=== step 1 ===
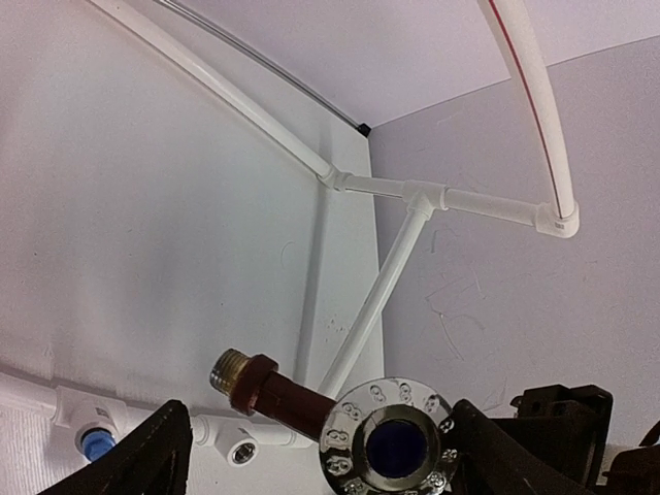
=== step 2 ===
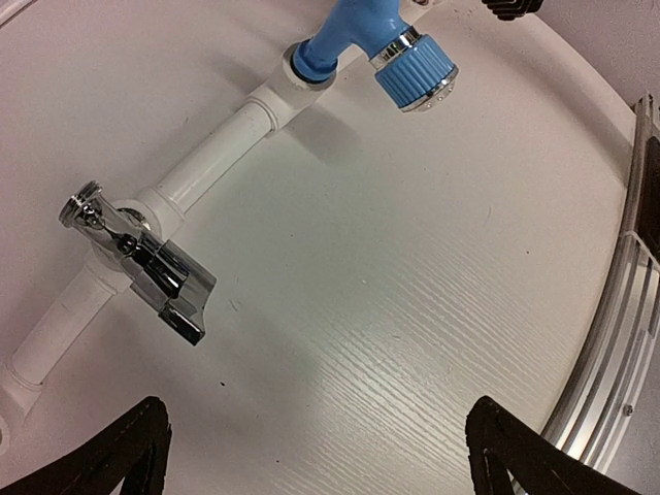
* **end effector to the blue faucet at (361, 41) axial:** 12.1 centimeters
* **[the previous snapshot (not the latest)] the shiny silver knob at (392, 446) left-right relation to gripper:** right
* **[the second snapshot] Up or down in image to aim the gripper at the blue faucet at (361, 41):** up
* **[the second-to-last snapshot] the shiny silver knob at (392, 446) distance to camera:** 8.1 centimeters
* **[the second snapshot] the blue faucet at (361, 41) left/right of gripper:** right
